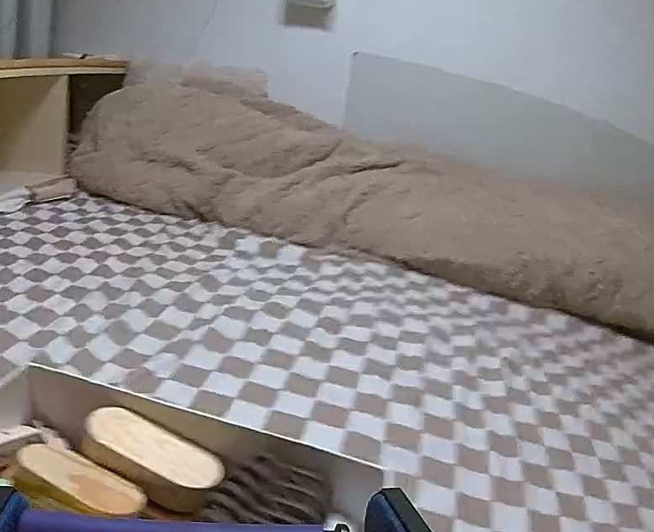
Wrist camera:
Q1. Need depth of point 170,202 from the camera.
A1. 1017 millimeters

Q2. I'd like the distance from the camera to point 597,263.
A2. 886 millimeters

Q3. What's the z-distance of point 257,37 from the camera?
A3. 1244 millimeters

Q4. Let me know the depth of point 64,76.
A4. 1006 millimeters

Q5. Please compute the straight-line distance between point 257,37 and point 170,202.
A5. 540 millimeters

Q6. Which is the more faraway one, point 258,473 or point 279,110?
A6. point 279,110

